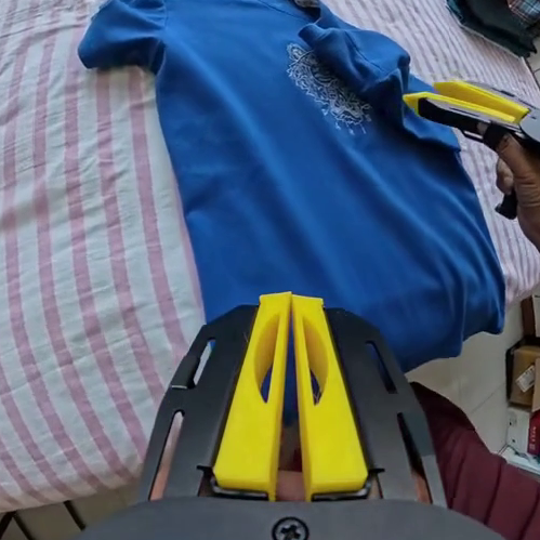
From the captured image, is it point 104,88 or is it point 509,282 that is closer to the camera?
point 104,88

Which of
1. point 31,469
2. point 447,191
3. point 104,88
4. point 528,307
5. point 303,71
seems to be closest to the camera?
point 31,469

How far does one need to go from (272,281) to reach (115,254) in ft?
0.76

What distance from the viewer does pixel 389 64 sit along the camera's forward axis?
1.646ft

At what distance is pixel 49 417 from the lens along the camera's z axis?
1.082 ft

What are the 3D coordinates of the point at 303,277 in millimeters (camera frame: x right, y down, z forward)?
(52, 11, 470)

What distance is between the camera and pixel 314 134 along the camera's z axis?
1.675ft

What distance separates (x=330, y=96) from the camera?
532 mm

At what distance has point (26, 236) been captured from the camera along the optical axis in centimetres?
35.8

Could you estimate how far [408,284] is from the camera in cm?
53.1

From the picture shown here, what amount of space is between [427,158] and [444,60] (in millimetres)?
464

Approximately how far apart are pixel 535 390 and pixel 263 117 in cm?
267.7

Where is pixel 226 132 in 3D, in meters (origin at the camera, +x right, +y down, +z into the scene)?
(-0.069, -0.218, 0.458)

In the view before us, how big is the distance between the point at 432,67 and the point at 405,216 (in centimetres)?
53.9

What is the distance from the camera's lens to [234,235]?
451mm

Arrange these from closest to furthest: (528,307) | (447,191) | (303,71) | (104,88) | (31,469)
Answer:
(31,469) < (104,88) < (303,71) < (447,191) < (528,307)

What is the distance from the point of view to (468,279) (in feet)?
1.92

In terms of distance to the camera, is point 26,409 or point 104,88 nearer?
point 26,409

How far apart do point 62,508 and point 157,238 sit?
1.46m

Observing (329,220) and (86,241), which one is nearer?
(86,241)

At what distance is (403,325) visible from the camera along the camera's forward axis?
524 millimetres

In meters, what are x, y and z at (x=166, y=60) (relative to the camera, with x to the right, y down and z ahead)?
(-0.167, -0.340, 0.415)

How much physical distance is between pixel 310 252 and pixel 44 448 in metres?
0.50
